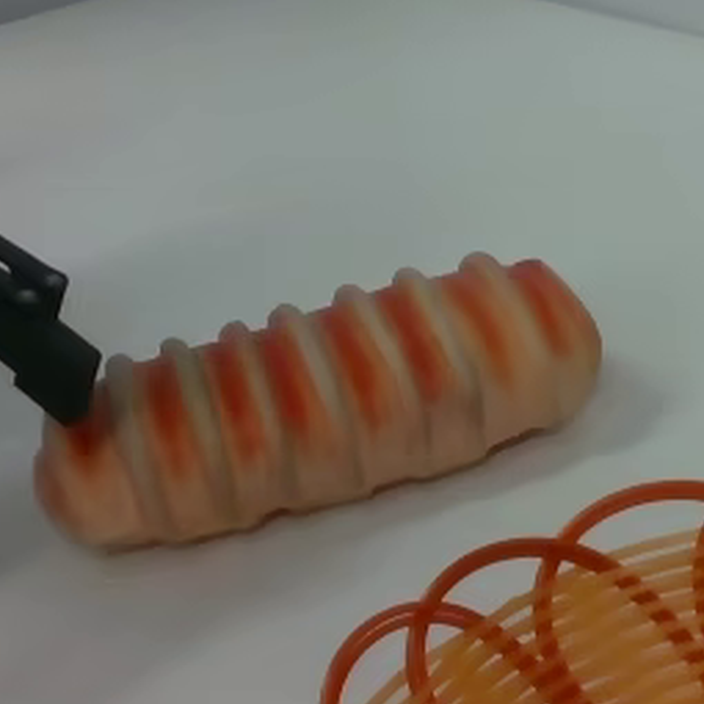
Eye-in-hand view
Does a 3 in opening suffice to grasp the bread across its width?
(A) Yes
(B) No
(A)
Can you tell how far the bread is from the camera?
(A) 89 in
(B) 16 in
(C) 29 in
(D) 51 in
(B)
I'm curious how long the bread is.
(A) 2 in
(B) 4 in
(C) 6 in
(C)
